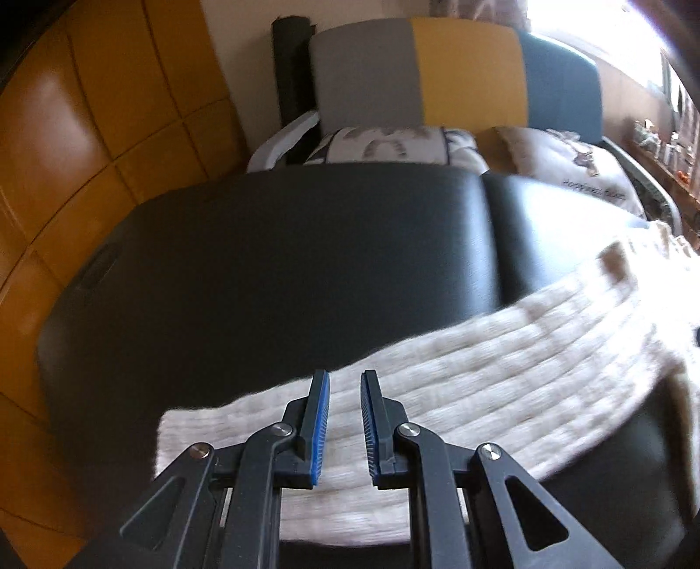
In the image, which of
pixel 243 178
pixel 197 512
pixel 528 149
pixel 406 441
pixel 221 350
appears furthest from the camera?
pixel 528 149

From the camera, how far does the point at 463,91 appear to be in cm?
64.6

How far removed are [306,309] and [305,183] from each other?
240 millimetres

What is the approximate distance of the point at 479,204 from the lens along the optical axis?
0.865 feet

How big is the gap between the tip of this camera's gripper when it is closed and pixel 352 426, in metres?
0.04

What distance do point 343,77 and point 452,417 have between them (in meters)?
1.12

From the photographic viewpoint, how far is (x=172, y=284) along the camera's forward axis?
28.2cm

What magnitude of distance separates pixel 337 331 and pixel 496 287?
132mm

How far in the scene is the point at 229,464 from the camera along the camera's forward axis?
0.216ft

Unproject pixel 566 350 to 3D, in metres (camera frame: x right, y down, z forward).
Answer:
(0.162, 0.032, 0.146)

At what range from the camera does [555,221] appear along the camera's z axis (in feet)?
0.74

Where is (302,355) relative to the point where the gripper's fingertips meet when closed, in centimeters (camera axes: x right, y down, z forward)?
(-3.0, 0.0, 5.7)

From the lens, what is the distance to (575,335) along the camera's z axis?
0.15 meters

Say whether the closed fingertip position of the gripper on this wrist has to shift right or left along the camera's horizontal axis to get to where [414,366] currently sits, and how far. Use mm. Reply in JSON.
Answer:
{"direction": "right", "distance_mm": 45}

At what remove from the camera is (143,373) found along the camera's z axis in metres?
0.20

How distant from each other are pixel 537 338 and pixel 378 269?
0.14m

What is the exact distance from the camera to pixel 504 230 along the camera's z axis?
0.23 meters

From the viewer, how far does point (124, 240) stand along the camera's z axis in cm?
44.1

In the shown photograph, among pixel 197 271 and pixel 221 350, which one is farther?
pixel 197 271

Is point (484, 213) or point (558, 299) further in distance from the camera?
point (484, 213)

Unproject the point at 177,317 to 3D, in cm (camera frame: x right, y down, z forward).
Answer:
(-17.5, 1.2, 24.3)

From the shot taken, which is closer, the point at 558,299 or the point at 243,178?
the point at 558,299

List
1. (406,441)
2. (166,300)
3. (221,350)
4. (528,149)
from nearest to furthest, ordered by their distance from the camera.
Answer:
(406,441) < (221,350) < (166,300) < (528,149)

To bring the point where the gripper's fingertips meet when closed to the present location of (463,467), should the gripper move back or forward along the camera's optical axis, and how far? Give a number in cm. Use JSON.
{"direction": "back", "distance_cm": 6.6}

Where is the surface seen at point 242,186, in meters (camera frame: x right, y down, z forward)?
(-0.181, -0.212, 0.420)

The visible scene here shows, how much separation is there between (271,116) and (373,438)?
1.59 m

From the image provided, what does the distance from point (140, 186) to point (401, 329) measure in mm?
1060
